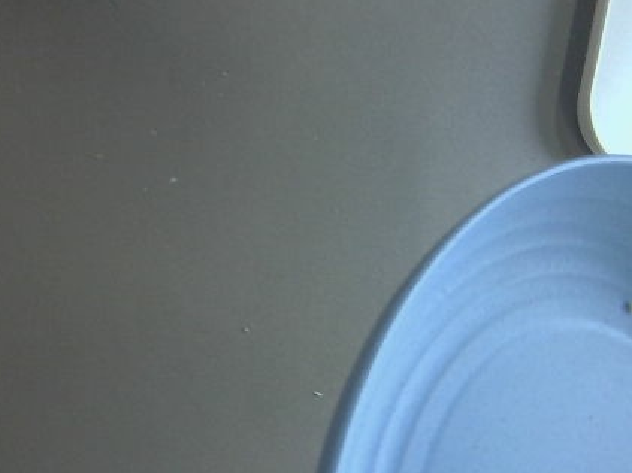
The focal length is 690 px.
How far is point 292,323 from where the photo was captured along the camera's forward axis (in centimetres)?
31.7

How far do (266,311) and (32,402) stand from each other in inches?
4.16

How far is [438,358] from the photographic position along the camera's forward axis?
0.195m

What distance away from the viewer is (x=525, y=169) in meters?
0.391

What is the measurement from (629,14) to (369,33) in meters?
0.187

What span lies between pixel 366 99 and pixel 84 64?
0.135m

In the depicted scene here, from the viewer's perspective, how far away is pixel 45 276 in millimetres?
263

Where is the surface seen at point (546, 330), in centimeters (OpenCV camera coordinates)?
(6.9, 2.8, 21.6)

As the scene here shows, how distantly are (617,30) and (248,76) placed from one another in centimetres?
24.2

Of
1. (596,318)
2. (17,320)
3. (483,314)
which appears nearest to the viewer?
(483,314)

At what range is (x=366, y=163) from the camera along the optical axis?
13.35 inches

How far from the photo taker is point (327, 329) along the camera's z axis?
32.7cm

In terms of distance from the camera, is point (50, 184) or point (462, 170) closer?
point (50, 184)

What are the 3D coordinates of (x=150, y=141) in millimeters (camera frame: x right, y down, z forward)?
(-69, -40, 284)

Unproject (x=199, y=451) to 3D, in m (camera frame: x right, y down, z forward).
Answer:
(-0.050, 0.092, 0.294)

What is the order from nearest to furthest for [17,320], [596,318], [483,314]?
[483,314] → [596,318] → [17,320]

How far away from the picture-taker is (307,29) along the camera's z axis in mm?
323

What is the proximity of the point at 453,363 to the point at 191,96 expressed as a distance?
0.536 ft

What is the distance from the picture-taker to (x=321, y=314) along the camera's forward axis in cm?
32.5

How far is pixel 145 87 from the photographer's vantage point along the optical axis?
0.931ft

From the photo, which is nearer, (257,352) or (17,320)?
(17,320)

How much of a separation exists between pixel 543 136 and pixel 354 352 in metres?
0.167
